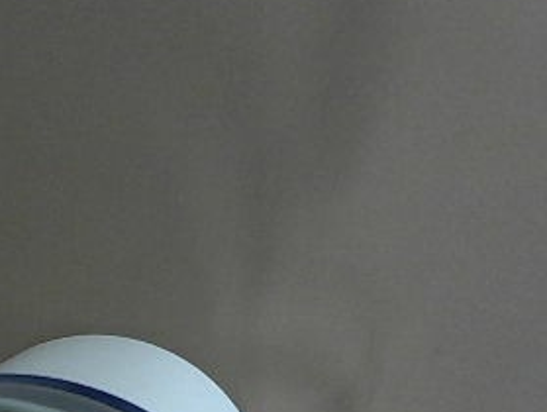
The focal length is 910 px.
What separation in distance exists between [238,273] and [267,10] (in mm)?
76

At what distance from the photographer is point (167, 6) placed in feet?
0.860

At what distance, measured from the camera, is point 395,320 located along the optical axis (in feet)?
0.867

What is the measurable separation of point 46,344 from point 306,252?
0.081m

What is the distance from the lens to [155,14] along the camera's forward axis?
0.262m

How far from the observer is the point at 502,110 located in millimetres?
263

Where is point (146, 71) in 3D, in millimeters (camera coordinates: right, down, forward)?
(-37, -39, 263)

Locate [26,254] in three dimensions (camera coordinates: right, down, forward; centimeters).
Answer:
(-7.3, 1.4, 26.3)

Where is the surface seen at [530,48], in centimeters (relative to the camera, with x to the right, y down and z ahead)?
(7.2, -4.4, 26.3)

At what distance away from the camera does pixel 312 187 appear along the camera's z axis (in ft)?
0.864

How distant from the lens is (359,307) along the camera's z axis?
264 mm

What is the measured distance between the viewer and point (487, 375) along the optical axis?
265 mm

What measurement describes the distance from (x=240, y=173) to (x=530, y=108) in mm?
84

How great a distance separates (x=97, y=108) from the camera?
263 millimetres

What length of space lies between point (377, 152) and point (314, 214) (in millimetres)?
25

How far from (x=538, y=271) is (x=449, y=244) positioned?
0.026m

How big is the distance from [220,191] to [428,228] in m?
0.060

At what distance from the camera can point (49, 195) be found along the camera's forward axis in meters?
0.263
